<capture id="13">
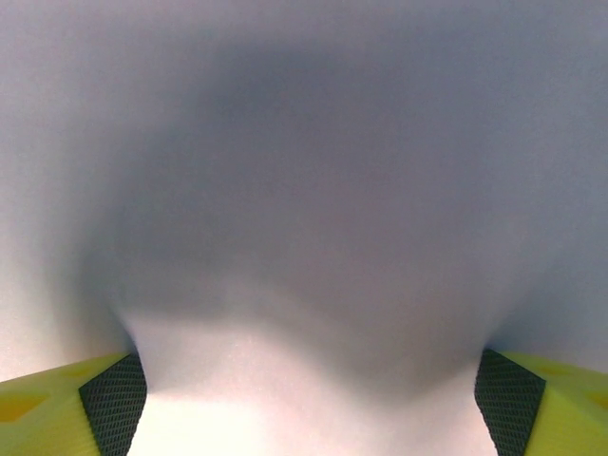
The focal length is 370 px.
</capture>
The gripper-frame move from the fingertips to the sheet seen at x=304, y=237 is 0.1 inches to the left, 1.4 inches up and 0.0 inches forward.
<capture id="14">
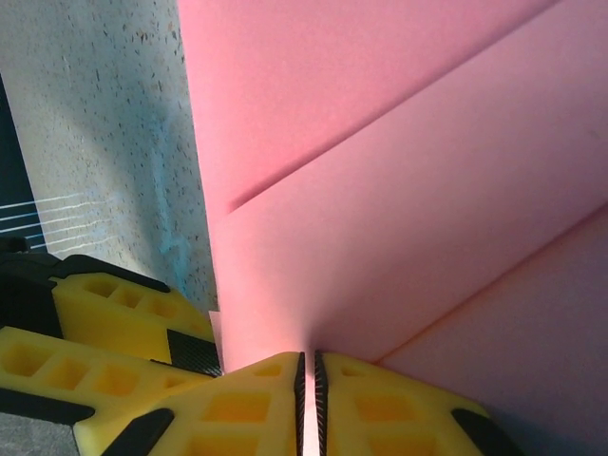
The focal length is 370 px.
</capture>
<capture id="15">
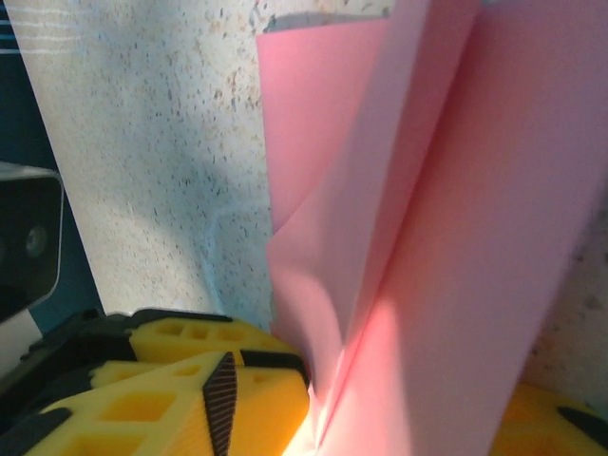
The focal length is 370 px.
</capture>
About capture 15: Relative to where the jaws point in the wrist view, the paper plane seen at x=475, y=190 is 2.0 inches up.
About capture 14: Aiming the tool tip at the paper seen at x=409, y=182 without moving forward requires 0.7 inches to the right and 2.0 inches up.
